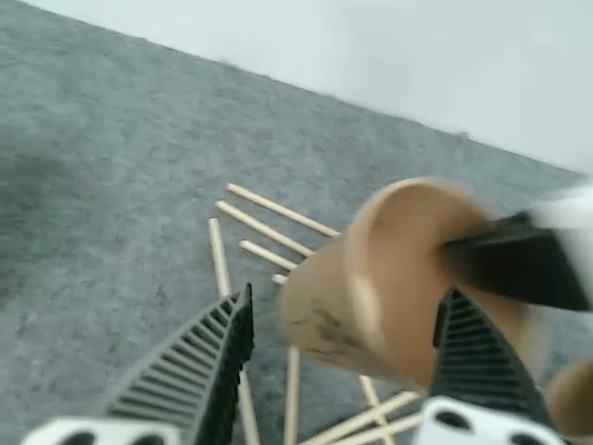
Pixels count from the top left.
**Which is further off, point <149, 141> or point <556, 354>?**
point <556, 354>

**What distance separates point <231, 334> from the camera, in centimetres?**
10.6 cm

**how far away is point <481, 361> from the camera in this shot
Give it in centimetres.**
9.3 cm

